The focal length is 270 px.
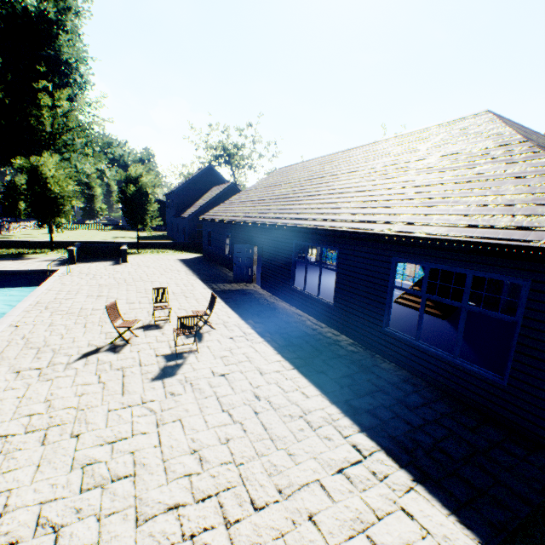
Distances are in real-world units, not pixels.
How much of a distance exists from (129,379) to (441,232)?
765 cm

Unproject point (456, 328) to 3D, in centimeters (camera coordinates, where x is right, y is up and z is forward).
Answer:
(695, -211, 1032)

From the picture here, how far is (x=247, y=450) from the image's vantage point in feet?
14.4

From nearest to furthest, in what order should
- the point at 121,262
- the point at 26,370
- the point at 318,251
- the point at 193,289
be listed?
the point at 26,370
the point at 193,289
the point at 121,262
the point at 318,251

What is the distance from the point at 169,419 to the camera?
16.3ft

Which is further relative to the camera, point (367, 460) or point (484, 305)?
point (484, 305)

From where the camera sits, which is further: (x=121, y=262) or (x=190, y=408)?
(x=121, y=262)

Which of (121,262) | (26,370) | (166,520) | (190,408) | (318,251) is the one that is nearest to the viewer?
(166,520)

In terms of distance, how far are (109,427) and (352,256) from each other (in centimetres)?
733

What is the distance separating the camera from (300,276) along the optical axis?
1848 cm

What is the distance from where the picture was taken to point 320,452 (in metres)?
4.42

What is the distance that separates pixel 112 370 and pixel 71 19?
55979 mm

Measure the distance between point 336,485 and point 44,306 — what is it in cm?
1162

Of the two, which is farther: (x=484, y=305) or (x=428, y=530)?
(x=484, y=305)

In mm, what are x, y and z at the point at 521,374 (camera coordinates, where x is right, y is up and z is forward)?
(4538, -1854, 4965)

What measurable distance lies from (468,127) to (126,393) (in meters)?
12.8

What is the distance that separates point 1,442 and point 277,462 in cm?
435

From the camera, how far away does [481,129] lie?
8695 millimetres

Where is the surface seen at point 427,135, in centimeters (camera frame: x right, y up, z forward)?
(609, 536, 1068)

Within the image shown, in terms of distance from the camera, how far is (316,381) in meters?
6.38

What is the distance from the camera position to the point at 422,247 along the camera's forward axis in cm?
653

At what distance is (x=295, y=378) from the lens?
21.2 ft

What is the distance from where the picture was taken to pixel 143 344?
25.4 ft
